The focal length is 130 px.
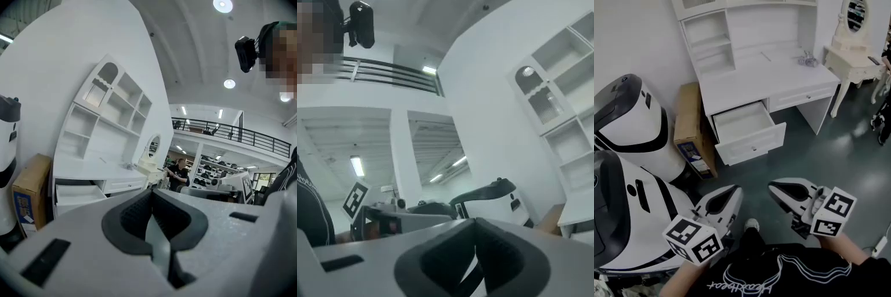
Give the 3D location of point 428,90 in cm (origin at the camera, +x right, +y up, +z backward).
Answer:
(-38.9, 120.1, -261.2)

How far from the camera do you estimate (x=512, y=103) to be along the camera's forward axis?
122.7 centimetres

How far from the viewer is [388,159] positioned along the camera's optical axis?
352.3 cm

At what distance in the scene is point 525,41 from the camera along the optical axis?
40.59 inches

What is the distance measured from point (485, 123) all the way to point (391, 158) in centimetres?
287.9

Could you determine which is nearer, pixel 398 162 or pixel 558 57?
pixel 558 57

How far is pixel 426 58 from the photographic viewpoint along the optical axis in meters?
3.67

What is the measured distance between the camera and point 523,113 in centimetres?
112.2

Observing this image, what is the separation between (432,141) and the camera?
3.45 metres

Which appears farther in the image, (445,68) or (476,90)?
(445,68)

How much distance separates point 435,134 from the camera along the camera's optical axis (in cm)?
317.8

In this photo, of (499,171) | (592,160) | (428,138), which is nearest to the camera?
(592,160)

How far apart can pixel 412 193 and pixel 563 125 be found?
4.844 feet

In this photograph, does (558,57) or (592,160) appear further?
(558,57)

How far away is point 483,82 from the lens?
1587mm

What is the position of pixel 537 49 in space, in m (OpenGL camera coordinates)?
(0.701, 0.848, -0.739)

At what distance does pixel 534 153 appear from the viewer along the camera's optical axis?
3.345 feet

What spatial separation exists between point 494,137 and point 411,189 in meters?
1.11

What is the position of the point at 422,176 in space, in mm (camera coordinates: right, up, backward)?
(-1075, -1317, -6017)

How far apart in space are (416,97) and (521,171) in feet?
6.13

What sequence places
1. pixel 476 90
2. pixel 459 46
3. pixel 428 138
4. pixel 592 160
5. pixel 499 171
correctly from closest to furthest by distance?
pixel 592 160
pixel 499 171
pixel 476 90
pixel 459 46
pixel 428 138

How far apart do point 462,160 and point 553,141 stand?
3812 millimetres

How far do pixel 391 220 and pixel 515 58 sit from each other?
67.89 inches
